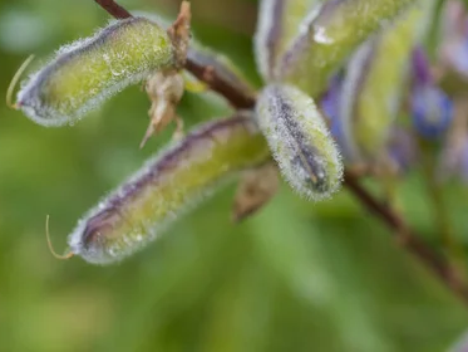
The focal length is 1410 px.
viewer distance to the lupine seed pod at (168,187): 0.169 m.
the thin branch at (247,102) observed depth: 0.176 m.
closer: point (99,254) or point (373,93): Point (99,254).
estimated depth of point (8,194): 0.303 m.
